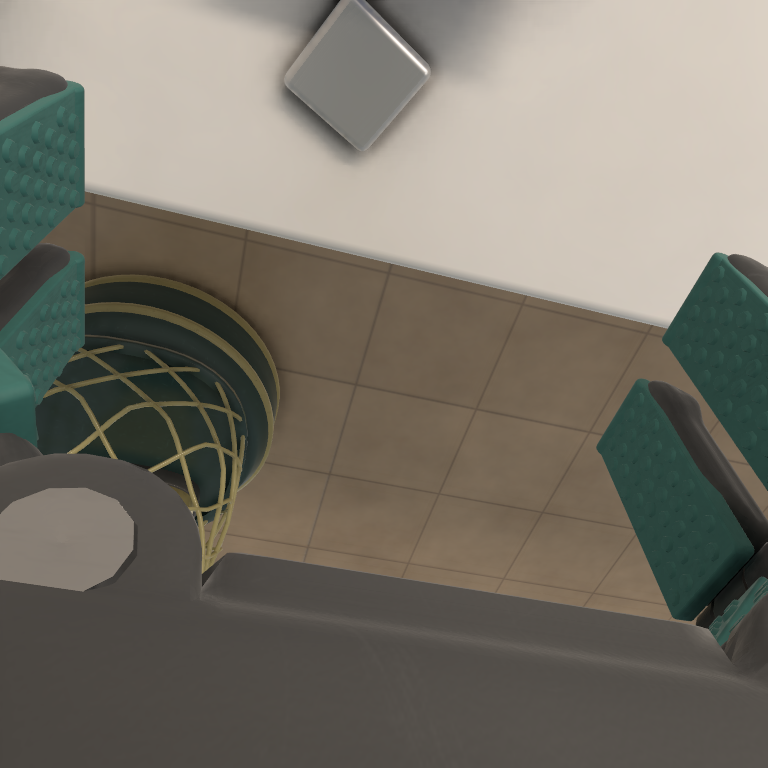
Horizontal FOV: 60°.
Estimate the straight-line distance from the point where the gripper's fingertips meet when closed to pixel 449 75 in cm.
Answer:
22.4

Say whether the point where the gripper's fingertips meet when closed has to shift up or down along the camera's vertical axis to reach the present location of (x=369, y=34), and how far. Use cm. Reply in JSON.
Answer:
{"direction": "up", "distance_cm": 13.6}

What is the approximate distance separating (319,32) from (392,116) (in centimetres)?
4.8

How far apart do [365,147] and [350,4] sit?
0.060m

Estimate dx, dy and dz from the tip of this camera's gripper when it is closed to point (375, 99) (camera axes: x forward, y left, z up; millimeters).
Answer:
(176, 4, 114)

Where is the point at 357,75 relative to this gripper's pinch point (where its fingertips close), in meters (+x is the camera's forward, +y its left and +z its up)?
(0.170, 0.013, 0.123)

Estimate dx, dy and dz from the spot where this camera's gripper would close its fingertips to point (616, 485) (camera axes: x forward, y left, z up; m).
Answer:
(0.012, -0.049, -0.038)

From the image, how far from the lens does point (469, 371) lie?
5.053 feet

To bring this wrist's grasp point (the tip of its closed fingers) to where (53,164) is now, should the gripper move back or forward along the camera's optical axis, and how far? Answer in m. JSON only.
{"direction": "back", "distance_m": 0.030}

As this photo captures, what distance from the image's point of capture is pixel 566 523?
185.5 centimetres

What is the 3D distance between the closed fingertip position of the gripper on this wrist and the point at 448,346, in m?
1.379

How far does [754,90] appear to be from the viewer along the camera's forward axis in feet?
1.033

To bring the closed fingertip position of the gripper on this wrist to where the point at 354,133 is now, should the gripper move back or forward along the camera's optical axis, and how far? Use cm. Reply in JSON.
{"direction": "forward", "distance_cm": 18.5}

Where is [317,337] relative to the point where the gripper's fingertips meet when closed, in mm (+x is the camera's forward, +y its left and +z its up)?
(1352, 150, 88)

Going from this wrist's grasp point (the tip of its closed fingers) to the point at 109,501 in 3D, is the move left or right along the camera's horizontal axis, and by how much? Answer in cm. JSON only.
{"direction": "left", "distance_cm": 1.8}

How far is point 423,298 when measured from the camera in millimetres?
1424

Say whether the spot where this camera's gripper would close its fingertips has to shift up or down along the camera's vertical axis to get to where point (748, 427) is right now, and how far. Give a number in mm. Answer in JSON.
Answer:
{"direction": "down", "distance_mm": 24}

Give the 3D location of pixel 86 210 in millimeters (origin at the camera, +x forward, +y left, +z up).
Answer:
(1299, 586, 342)

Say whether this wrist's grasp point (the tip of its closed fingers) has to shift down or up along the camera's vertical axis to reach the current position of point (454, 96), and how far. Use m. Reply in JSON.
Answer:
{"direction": "up", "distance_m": 0.121}

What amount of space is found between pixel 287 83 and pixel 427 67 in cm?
6.4
